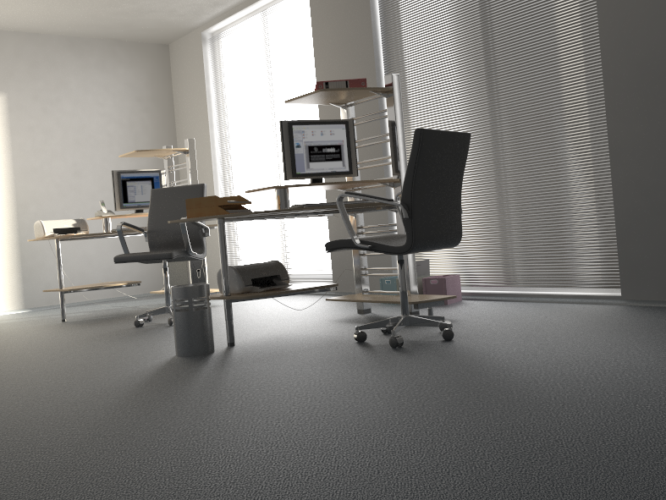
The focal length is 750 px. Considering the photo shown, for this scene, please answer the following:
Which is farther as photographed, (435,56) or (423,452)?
(435,56)

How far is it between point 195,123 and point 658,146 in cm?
552

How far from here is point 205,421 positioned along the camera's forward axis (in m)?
2.51

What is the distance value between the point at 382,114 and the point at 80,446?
442 cm

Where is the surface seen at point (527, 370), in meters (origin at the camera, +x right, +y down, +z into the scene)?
(0.75, 0.46, 2.93)

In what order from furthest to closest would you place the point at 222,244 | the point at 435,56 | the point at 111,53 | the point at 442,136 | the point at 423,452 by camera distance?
the point at 111,53 > the point at 435,56 > the point at 222,244 > the point at 442,136 > the point at 423,452

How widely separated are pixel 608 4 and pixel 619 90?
0.52m

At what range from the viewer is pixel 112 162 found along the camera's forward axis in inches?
333

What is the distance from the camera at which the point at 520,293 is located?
5.27 metres

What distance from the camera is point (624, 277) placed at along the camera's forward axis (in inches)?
182

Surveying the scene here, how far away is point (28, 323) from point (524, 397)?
5.13 m

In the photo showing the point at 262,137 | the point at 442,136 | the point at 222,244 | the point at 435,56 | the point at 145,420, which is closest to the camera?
the point at 145,420

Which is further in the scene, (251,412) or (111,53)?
(111,53)

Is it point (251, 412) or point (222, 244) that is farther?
point (222, 244)

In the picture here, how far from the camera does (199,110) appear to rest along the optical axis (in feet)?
27.9

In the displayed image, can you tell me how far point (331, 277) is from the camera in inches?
273

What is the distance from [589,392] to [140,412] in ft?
5.12

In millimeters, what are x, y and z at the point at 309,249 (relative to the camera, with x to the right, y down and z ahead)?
(-229, -9, 7187)

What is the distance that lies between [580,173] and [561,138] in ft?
0.89

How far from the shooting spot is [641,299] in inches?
179

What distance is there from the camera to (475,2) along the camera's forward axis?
5390mm

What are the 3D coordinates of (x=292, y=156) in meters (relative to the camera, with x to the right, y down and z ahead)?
(-0.26, -0.59, 4.68)

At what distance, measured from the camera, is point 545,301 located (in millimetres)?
5040
